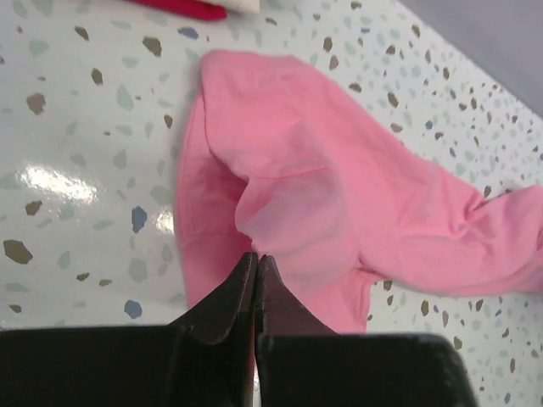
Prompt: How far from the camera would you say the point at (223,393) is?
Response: Looks like 5.8 centimetres.

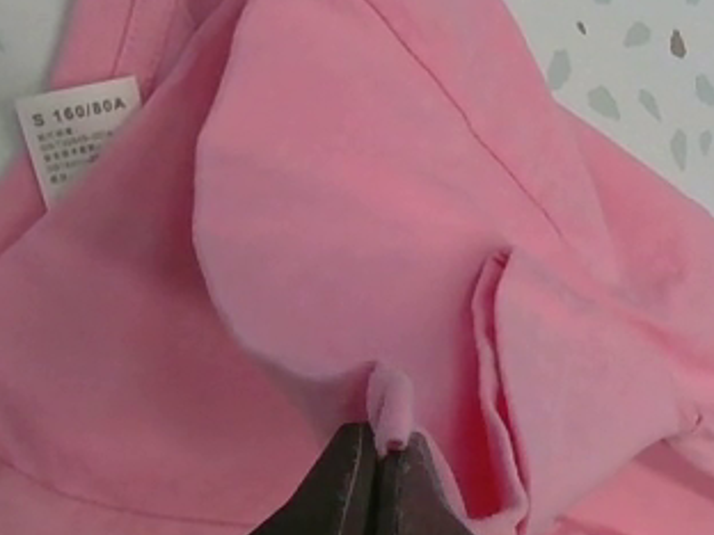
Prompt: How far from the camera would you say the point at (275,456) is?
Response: Looks like 26.5 centimetres.

